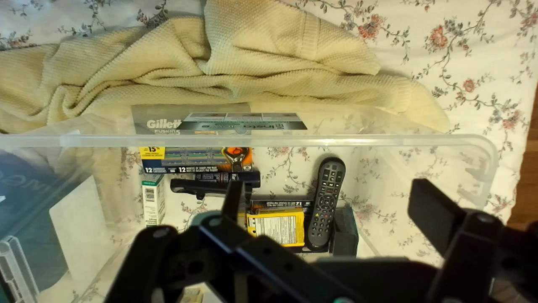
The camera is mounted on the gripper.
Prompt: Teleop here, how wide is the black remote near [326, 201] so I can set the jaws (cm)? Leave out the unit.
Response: 4.2

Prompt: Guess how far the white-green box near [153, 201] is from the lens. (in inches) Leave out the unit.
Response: 22.8

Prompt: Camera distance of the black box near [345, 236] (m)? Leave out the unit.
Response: 0.559

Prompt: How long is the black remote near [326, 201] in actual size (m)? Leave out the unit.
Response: 0.191

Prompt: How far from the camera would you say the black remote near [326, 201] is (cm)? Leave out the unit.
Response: 58.3

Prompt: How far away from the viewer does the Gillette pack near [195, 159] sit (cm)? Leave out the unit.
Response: 56.6

